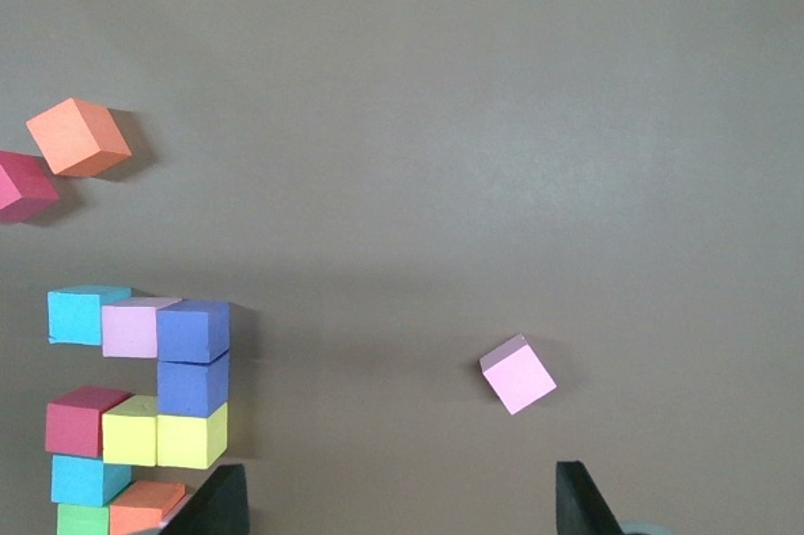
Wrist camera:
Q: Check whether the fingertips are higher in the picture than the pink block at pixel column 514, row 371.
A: No.
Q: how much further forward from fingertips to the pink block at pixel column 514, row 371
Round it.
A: Looks like 0.41m.
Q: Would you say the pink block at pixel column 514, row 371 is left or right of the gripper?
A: The answer is right.
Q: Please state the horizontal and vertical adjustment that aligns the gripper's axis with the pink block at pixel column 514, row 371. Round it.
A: It's 0.10m to the right and 0.09m down.
